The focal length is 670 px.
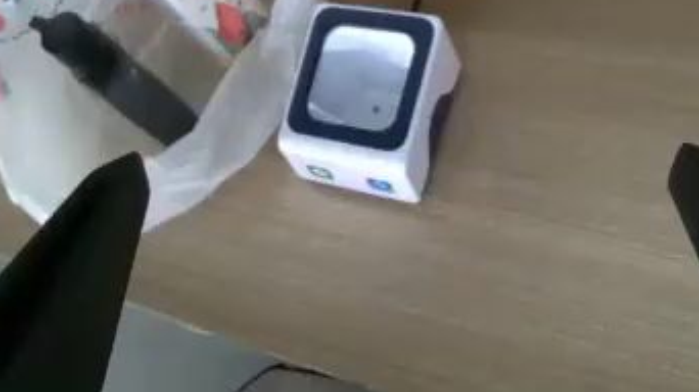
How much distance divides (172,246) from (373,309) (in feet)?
0.527

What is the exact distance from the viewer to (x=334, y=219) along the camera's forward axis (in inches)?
18.17

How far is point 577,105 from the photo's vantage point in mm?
442

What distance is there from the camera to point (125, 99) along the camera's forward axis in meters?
0.484

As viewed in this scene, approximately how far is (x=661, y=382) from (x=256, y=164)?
0.992 ft

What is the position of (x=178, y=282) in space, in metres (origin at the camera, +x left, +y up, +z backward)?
(0.122, -0.062, -0.478)

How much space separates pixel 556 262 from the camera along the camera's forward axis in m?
0.409

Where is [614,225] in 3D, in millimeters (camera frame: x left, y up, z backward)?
(-163, -18, -408)

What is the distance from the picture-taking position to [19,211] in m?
0.542

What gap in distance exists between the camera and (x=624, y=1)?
0.460 metres

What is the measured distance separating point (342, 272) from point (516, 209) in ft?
0.397

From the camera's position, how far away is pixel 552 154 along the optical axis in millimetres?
435

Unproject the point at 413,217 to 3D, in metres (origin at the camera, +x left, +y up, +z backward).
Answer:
(-0.043, -0.014, -0.446)

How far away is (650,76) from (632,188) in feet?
0.262

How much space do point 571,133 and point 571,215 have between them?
57 millimetres

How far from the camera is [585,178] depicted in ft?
1.388

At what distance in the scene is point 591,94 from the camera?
44.2cm

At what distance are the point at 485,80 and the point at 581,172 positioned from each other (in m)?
0.095
